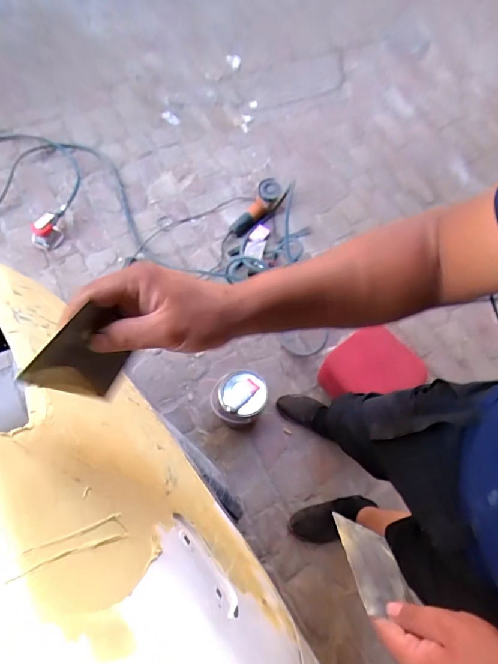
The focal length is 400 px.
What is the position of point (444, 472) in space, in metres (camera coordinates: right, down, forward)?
(0.259, 0.186, 0.532)

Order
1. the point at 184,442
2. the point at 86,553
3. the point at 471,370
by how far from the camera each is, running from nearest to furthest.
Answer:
the point at 86,553
the point at 184,442
the point at 471,370

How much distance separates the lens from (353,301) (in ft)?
1.274

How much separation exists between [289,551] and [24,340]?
3.475 ft

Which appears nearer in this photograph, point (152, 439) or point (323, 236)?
point (152, 439)

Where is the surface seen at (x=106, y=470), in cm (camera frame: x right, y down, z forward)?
(-14.4, 13.9, 40.3)

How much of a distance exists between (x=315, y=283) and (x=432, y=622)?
0.329 m

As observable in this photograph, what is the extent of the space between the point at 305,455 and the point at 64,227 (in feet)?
4.268

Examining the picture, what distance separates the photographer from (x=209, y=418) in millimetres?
1336

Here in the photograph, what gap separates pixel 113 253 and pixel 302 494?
3.678 feet

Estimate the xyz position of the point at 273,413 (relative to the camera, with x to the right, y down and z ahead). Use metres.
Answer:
(0.084, 0.282, 1.390)

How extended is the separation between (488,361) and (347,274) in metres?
1.378

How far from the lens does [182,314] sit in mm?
322

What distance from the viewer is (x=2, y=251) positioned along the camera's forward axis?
5.070 feet

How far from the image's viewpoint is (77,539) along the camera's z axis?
12.36 inches

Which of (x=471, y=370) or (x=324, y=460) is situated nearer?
(x=324, y=460)

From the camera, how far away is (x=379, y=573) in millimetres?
456

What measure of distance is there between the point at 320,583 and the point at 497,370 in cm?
98.9

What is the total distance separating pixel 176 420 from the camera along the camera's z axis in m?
1.330

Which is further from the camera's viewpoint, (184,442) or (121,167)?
(121,167)

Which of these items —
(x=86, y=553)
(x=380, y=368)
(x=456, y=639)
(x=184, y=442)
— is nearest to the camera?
(x=86, y=553)

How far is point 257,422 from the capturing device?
1358 mm

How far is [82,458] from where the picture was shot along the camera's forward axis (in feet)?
1.275
